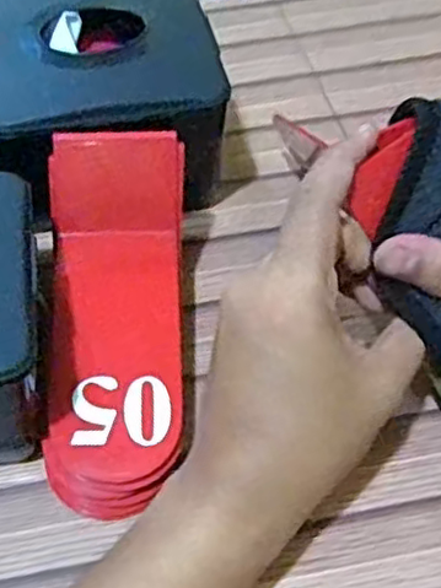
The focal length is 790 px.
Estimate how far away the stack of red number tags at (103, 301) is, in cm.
37.0
